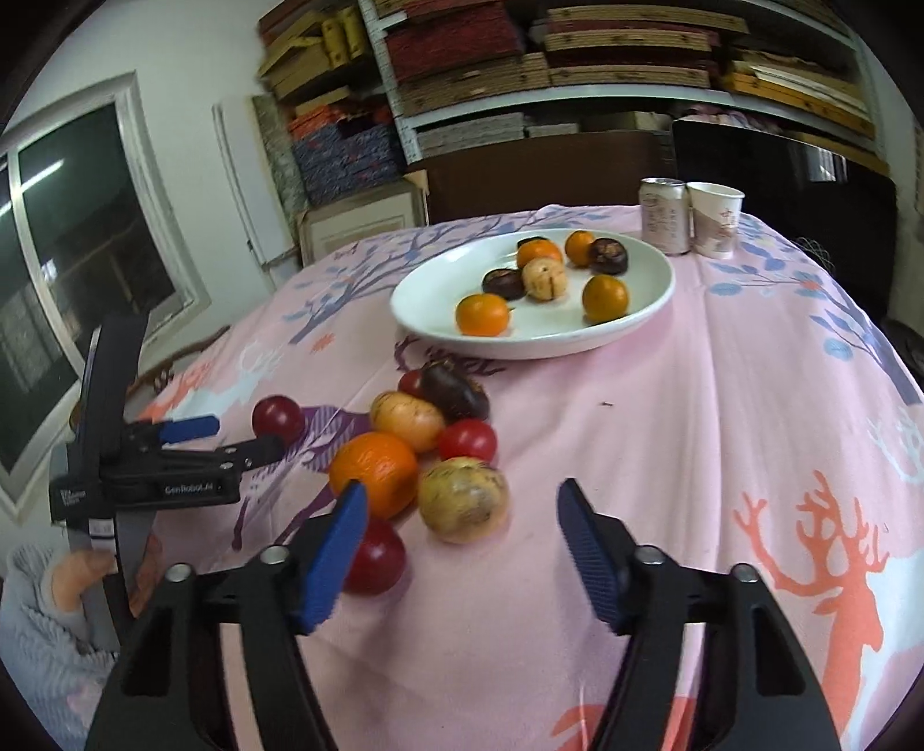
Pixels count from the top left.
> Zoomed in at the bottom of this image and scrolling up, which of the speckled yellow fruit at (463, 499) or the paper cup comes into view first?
the speckled yellow fruit
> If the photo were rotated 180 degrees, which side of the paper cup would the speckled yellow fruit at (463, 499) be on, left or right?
right
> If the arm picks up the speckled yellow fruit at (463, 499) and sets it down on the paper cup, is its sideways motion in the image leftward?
no
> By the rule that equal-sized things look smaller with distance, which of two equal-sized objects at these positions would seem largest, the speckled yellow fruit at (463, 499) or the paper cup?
the speckled yellow fruit
